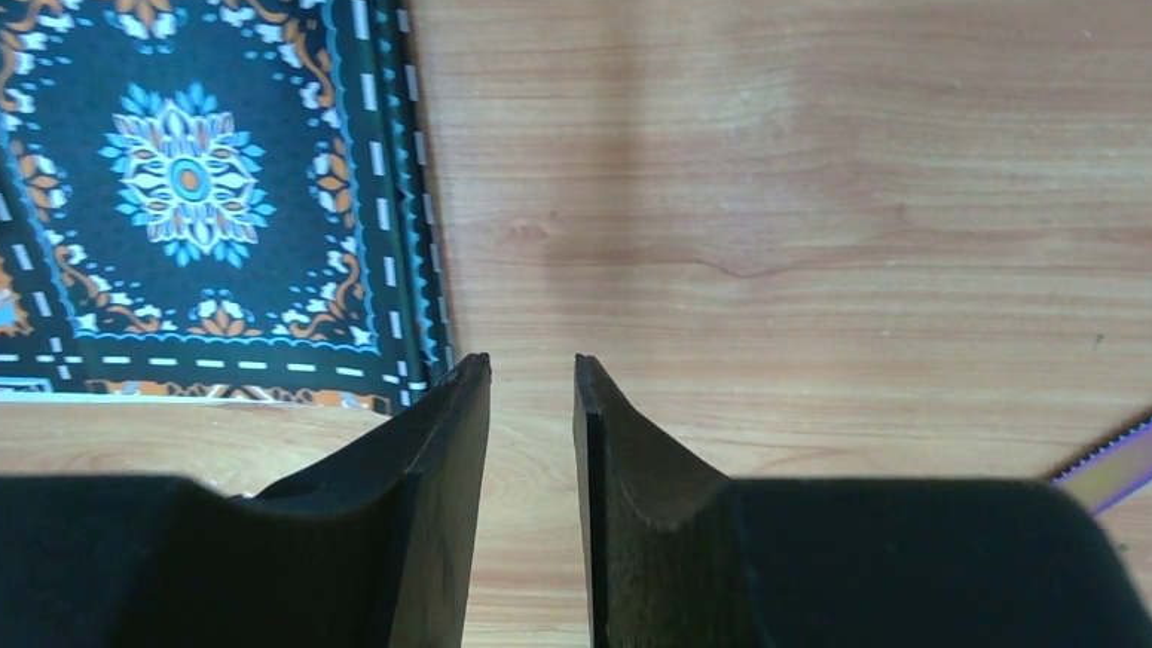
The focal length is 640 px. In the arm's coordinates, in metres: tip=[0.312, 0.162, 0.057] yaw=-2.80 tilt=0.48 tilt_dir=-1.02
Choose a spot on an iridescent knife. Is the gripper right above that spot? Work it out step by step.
Iridescent knife: pixel (1151, 448)
Going straight down, the gripper lands at: (550, 303)
Gap right in the picture ≈ 0.177 m
Gap up in the picture ≈ -0.040 m
Picture right, in the arm's axes = (cos(yaw), sin(yaw)) = (cos(-2.80), sin(-2.80)) = (-0.942, -0.335)
Picture up, in the arm's axes = (-sin(yaw), cos(yaw)) = (0.335, -0.942)
Move = gap right × picture right + gap up × picture up = 0.177 × (-0.942, -0.335) + (-0.040) × (0.335, -0.942) = (-0.180, -0.022) m
New position = tip + move = (0.312, 0.162) + (-0.180, -0.022) = (0.132, 0.140) m
Distance to move = √((-0.180)² + (-0.022)²) = 0.181 m
Lined up (within 0.02 m)? 0.181 ≥ 0.02, so no
